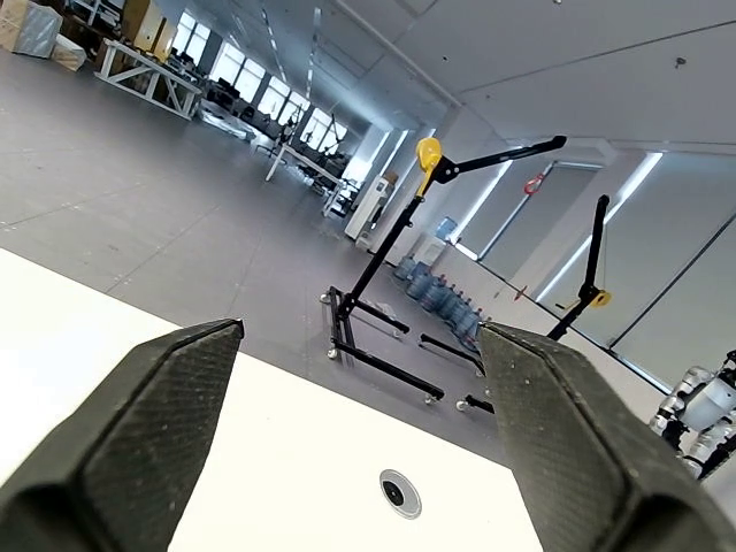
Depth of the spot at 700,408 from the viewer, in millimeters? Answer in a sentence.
The distance from the camera to the spot at 700,408 is 1620 mm.
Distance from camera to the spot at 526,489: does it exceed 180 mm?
Nope
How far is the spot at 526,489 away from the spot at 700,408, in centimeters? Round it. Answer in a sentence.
The straight-line distance between the spot at 526,489 and the spot at 700,408 is 222 cm.
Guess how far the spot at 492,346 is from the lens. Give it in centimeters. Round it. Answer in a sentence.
In this image, the depth of the spot at 492,346 is roughly 9 cm.
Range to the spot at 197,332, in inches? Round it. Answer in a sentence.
The estimated depth of the spot at 197,332 from the camera is 3 in.
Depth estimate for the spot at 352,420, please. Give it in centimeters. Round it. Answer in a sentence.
Seen from the camera, the spot at 352,420 lies at a depth of 46 cm.
